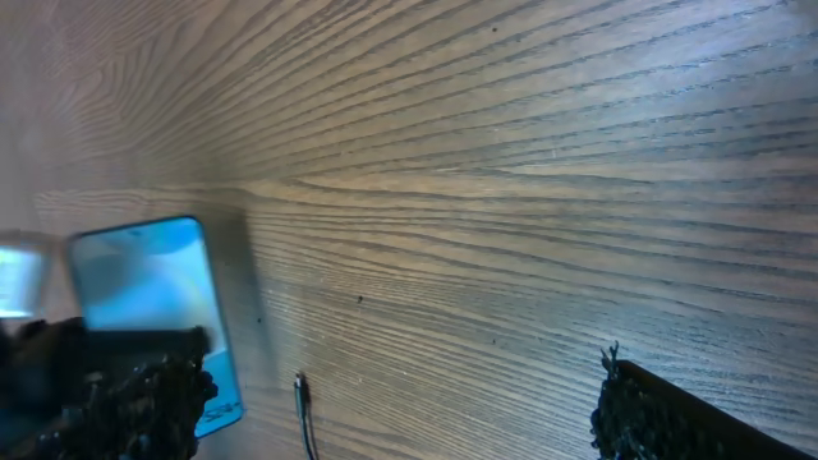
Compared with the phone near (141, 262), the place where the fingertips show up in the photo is lower.
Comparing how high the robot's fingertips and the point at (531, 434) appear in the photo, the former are higher.
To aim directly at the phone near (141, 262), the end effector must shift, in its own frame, down.
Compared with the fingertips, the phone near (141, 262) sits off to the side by 165 millimetres to the left.
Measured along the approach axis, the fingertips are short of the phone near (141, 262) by 150 millimetres.
